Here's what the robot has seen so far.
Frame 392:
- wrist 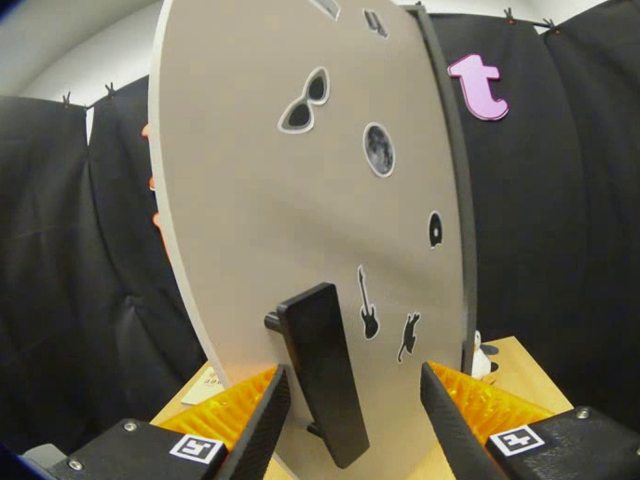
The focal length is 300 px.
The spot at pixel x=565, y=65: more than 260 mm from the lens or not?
yes
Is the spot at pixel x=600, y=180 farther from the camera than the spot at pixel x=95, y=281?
no
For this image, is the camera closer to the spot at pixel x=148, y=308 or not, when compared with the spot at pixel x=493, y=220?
no
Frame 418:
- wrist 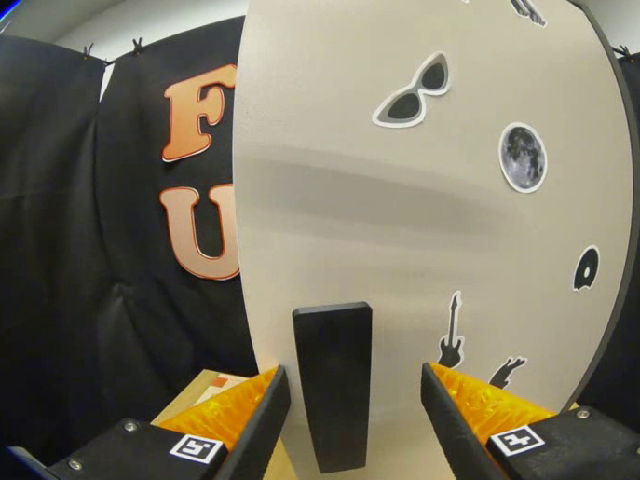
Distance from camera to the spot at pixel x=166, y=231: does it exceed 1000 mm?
no
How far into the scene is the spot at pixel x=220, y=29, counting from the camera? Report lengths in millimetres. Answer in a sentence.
From the lens, the spot at pixel x=220, y=29 is about 699 mm away.
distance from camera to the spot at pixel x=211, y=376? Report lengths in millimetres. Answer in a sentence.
By my estimate, the spot at pixel x=211, y=376 is 737 mm from the camera.
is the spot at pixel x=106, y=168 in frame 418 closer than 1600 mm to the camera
yes
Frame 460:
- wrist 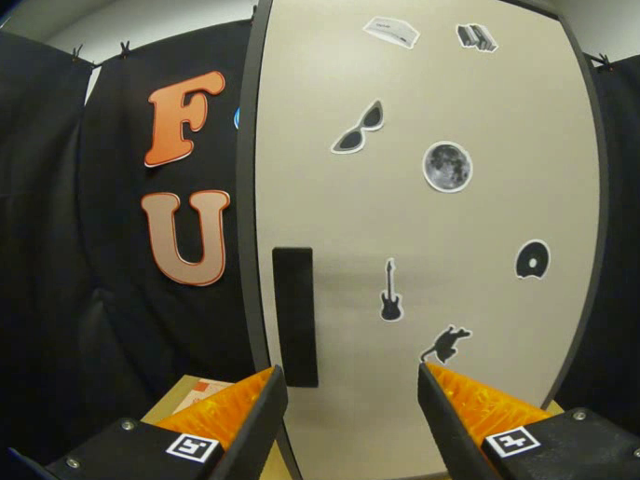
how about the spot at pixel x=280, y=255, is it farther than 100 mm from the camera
yes
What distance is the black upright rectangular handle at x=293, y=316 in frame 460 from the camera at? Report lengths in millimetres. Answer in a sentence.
In camera coordinates, the black upright rectangular handle at x=293, y=316 in frame 460 has a depth of 238 mm.
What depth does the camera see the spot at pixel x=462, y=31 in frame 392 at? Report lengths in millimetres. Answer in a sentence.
The camera's distance to the spot at pixel x=462, y=31 in frame 392 comes out to 713 mm.
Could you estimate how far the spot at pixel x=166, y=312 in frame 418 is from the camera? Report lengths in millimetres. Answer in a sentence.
The depth of the spot at pixel x=166, y=312 in frame 418 is 867 mm.
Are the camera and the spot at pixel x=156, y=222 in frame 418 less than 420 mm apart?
no
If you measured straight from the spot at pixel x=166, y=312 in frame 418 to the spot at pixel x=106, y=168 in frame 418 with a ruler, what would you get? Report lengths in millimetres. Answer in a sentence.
The actual distance between the spot at pixel x=166, y=312 in frame 418 and the spot at pixel x=106, y=168 in frame 418 is close to 575 mm.
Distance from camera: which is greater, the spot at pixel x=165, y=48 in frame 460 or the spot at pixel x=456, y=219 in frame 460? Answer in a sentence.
Looking at the spot at pixel x=165, y=48 in frame 460 and the spot at pixel x=456, y=219 in frame 460, the one further back is the spot at pixel x=165, y=48 in frame 460.
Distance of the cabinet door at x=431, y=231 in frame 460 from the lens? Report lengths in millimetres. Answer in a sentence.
From the lens, the cabinet door at x=431, y=231 in frame 460 is about 238 mm away.
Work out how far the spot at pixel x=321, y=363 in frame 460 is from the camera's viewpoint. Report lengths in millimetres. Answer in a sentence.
From where the picture was taken, the spot at pixel x=321, y=363 in frame 460 is about 264 mm away.
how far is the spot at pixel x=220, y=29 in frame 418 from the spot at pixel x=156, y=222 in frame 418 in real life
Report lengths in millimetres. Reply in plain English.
Straight-line distance, the spot at pixel x=156, y=222 in frame 418 to the spot at pixel x=220, y=29 in frame 418: 725 mm.
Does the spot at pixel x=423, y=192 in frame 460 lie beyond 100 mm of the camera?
yes
